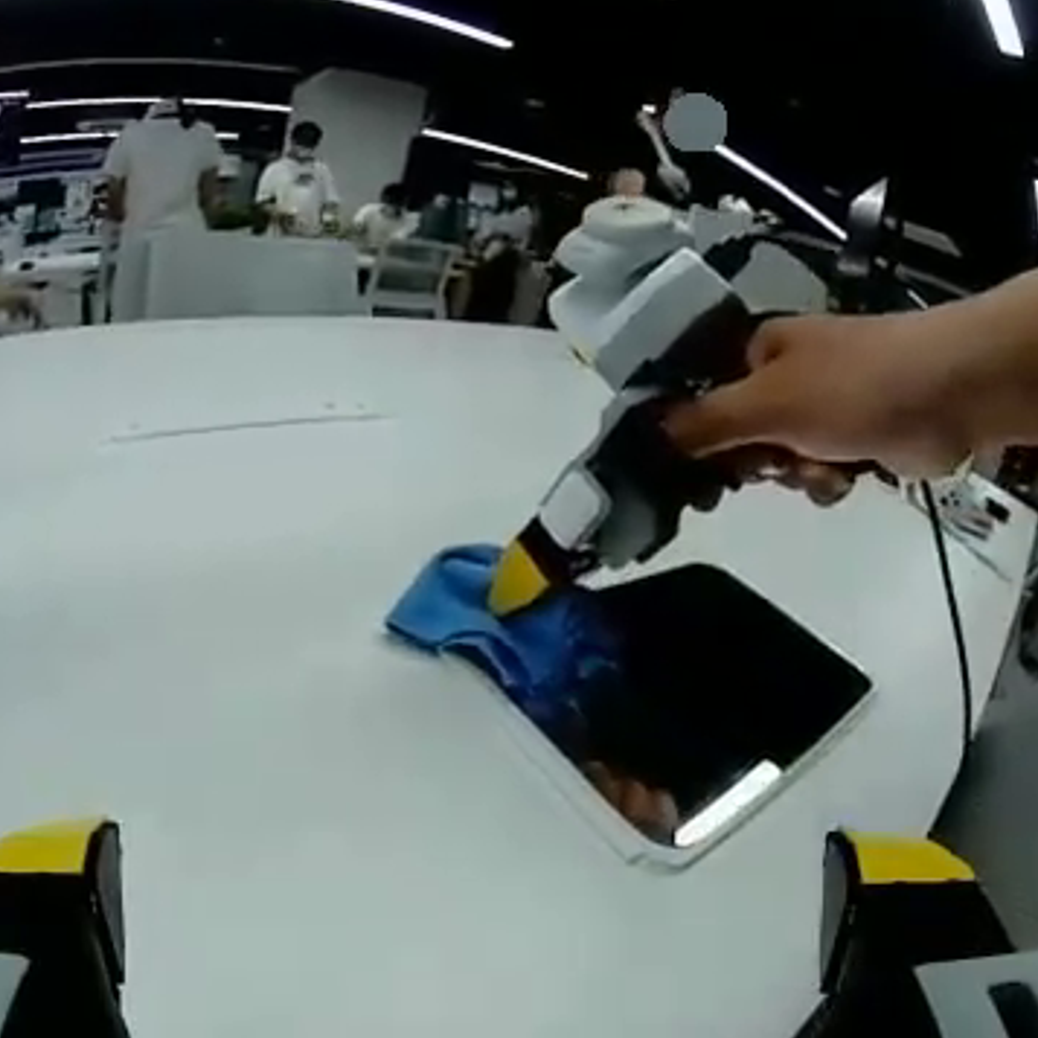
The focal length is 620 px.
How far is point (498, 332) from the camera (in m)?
1.26
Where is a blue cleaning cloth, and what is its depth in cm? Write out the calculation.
Position in the image: (550, 649)
Opposite edges: (423, 570), (597, 683)
Apparent span = sqrt((597 - 423)^2 + (683 - 570)^2) = 207 px
Real span ≈ 10.4 cm
Depth = focal length * real span / apparent span = 620 * 10.4 / 207 = 31.1 cm
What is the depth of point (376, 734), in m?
0.26
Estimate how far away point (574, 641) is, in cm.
29.5
